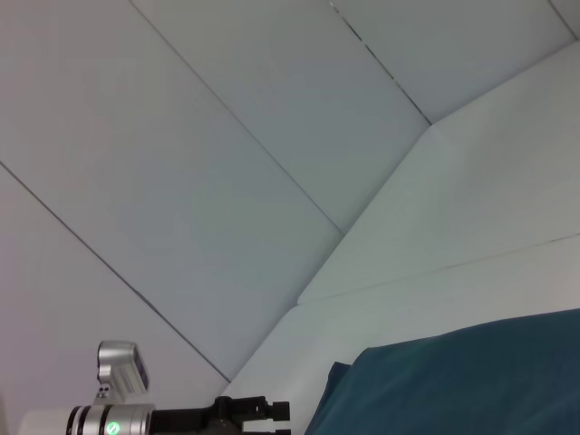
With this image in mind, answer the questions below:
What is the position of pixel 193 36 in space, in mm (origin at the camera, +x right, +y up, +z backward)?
(-205, 371, -1117)

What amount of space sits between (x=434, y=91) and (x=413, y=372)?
2.964 feet

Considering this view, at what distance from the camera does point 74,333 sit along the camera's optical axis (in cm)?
89.8

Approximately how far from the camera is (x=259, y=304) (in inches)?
41.82

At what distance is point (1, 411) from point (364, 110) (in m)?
0.940

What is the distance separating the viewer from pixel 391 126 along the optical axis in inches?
52.25

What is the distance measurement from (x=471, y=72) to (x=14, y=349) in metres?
1.045

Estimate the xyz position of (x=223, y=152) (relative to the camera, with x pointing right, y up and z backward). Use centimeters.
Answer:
(-14.4, 13.6, -110.2)

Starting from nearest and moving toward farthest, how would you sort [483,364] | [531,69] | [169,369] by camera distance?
[483,364] < [169,369] < [531,69]

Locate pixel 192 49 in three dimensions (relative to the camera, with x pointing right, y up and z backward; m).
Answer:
(-0.206, 0.344, -1.111)

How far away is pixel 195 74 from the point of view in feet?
3.628

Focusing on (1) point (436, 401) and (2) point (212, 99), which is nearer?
(1) point (436, 401)

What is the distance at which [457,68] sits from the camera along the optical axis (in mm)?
1236

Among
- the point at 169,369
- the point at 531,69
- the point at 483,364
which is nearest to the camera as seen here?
the point at 483,364

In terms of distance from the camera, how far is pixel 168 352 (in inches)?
37.82

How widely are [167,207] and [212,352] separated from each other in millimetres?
277

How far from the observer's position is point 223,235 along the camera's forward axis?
3.481 feet

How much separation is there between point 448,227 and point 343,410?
336 millimetres

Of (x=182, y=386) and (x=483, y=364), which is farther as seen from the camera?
(x=182, y=386)

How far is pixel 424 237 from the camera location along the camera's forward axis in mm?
834

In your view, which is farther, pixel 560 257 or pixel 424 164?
pixel 424 164

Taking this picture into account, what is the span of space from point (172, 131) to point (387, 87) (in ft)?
1.840

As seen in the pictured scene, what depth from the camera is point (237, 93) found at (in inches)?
45.05
